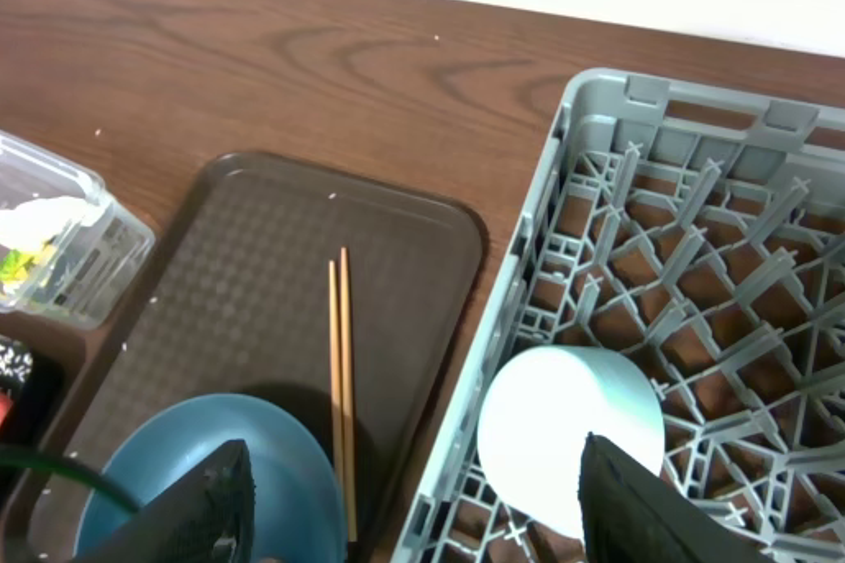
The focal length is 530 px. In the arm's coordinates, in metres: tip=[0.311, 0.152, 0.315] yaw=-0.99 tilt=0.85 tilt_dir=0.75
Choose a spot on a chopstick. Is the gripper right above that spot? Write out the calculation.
Chopstick: pixel (345, 427)
Spot straight below the gripper: (502, 508)
Gap right in the picture ≈ -0.121 m
Gap up in the picture ≈ 0.060 m
Picture right, in the arm's axes = (cos(yaw), sin(yaw)) = (cos(-0.99), sin(-0.99)) = (0.549, -0.836)
Picture up, in the arm's axes = (-sin(yaw), cos(yaw)) = (0.836, 0.549)
Move = gap right * picture right + gap up * picture up = -0.121 * (0.549, -0.836) + 0.060 * (0.836, 0.549) = (-0.016, 0.134) m
Goal = tip + move = (0.311, 0.152) + (-0.016, 0.134) = (0.295, 0.286) m
Length of the move = sqrt((-0.016)^2 + 0.134^2) = 0.135 m
Lined up (within 0.02 m)? 0.135 >= 0.02, so no
